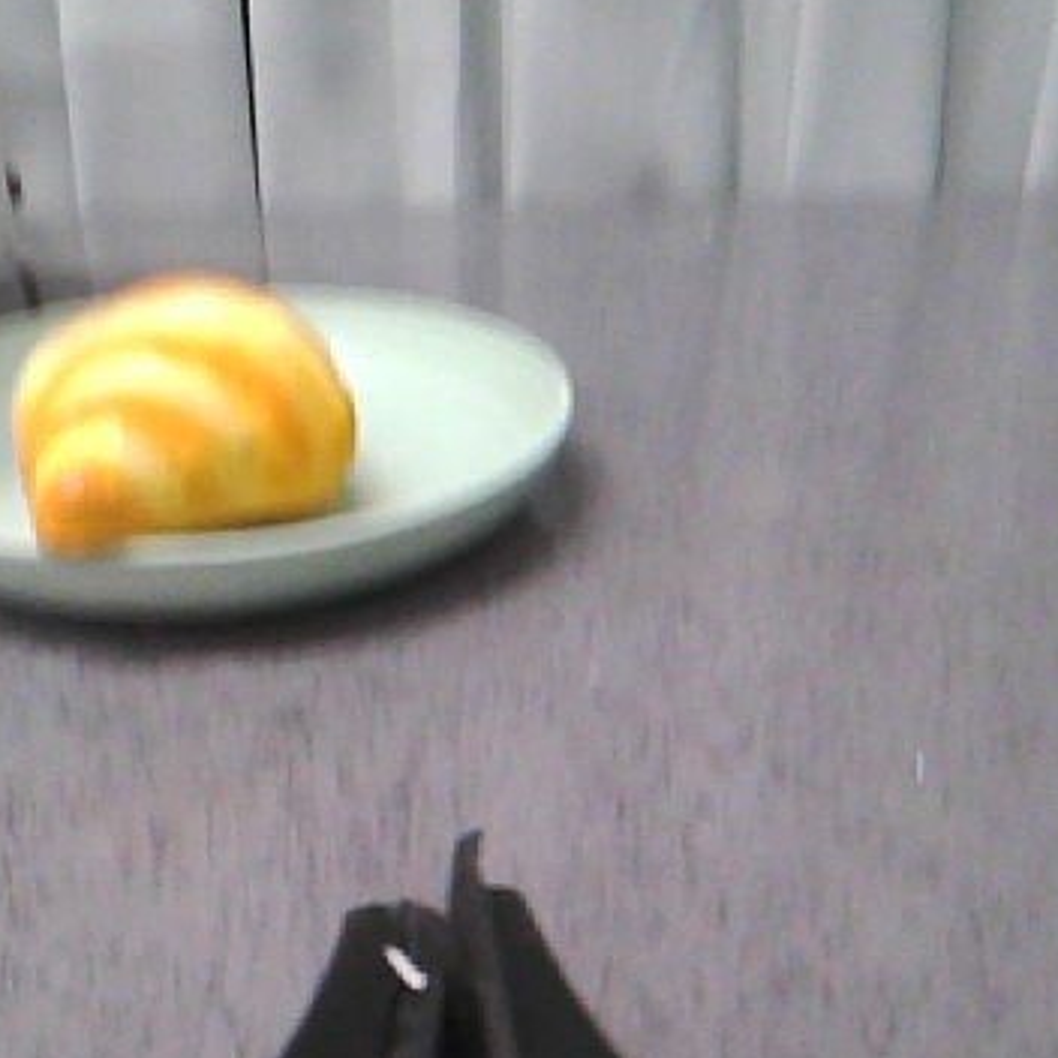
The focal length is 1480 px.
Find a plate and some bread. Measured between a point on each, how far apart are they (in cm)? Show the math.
Plate: pixel (464, 401), depth ≈ 43.9 cm
Bread: pixel (184, 404), depth ≈ 32.4 cm
Gap across the image ≈ 6.7 cm
Depth gap = 43.9 − 32.4 = 11.5 cm
Total distance = √(gap across the image² + depth gap²) = √(6.7² + 11.5²) = 13.3 cm
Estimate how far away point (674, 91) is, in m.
0.71
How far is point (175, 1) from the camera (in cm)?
69.6
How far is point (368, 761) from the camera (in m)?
0.29
